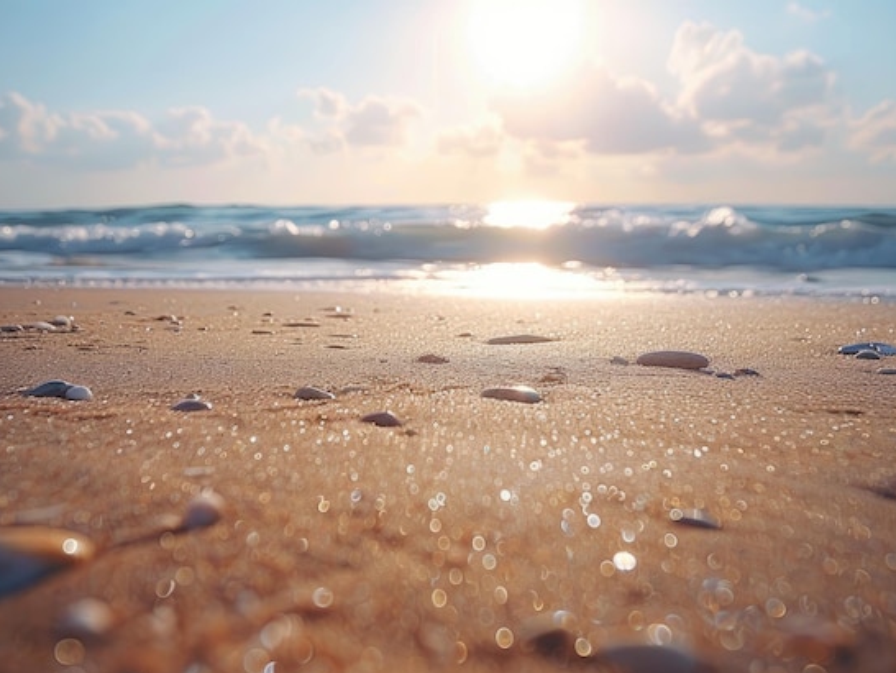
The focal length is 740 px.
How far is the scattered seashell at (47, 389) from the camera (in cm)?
40.5
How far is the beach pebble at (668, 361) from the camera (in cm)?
57.3
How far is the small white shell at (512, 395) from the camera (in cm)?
43.2
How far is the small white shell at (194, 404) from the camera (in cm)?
38.4
